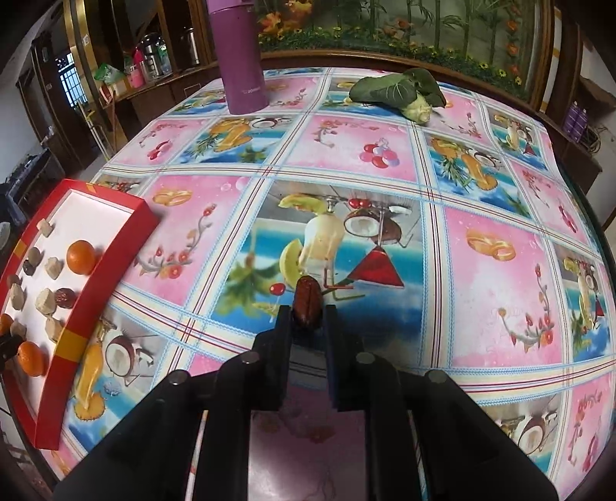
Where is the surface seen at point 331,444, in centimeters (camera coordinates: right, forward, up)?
(1.3, 8.8, -9.4)

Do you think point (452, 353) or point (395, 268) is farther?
point (395, 268)

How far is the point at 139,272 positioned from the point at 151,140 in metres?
0.262

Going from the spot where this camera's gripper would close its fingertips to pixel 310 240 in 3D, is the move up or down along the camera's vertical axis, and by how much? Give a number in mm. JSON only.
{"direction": "up", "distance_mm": 46}

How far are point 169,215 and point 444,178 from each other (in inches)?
10.18

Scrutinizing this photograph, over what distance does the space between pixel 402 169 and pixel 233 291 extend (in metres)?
0.180

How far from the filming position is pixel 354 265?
5.74 inches

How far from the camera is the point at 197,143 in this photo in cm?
26.0

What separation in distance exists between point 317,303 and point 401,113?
0.311 metres

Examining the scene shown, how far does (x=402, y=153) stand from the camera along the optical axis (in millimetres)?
216

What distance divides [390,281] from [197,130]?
0.323 m

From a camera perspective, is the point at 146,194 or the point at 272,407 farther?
the point at 146,194

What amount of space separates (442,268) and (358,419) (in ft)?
0.353

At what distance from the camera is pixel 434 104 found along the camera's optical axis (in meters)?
0.256

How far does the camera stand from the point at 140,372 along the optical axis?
0.359 feet

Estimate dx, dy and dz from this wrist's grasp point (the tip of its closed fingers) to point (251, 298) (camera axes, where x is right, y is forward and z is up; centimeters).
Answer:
(-3.3, 0.9, 1.0)

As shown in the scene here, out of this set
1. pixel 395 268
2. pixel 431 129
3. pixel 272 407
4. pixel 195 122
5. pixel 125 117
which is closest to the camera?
pixel 272 407

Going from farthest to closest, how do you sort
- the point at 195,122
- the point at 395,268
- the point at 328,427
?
the point at 195,122
the point at 395,268
the point at 328,427

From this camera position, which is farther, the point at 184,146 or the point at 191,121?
the point at 191,121

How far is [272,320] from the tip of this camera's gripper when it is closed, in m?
0.020

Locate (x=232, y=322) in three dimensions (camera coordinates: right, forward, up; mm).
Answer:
(-42, 129, -40)

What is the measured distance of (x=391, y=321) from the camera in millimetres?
124

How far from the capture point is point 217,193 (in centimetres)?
19.4

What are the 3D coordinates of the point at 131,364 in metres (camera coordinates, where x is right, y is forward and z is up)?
(-0.115, 0.112, -0.073)

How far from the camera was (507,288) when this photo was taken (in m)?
0.125

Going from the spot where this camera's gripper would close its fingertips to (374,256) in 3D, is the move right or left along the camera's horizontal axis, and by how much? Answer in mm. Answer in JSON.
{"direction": "right", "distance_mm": 44}

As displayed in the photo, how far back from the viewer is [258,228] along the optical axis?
16.8 centimetres
